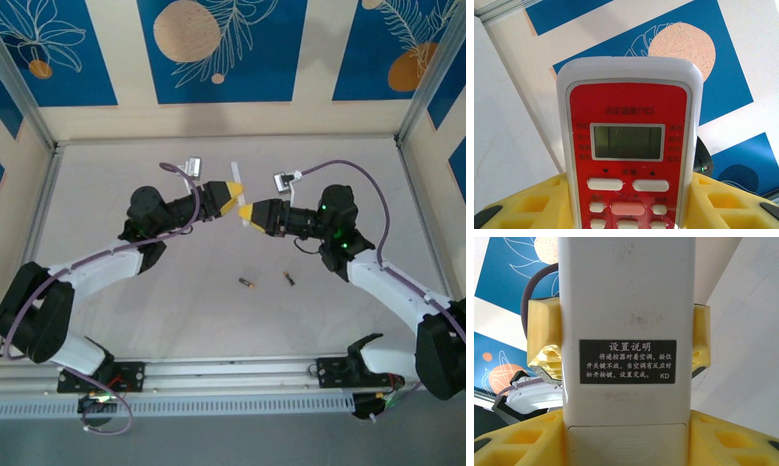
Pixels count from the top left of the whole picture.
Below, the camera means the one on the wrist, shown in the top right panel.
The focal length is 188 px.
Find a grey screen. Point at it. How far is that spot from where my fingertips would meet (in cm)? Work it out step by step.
Where the fingertips would meet: at (630, 184), depth ≈ 9.4 cm
Grey screen: at (627, 142), depth ≈ 7.3 cm
Forward = object depth - fingertip depth = 7.3 - 9.4 = -2.1 cm
Right of the fingertips ≈ -0.1 cm
Down from the fingertips ≈ -2.4 cm
Total distance = √(forward² + right² + down²) = √((-2.1)² + (-0.1)² + (-2.4)²) = 3.2 cm
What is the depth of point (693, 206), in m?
0.078
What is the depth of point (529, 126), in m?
0.596
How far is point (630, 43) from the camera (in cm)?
66.8
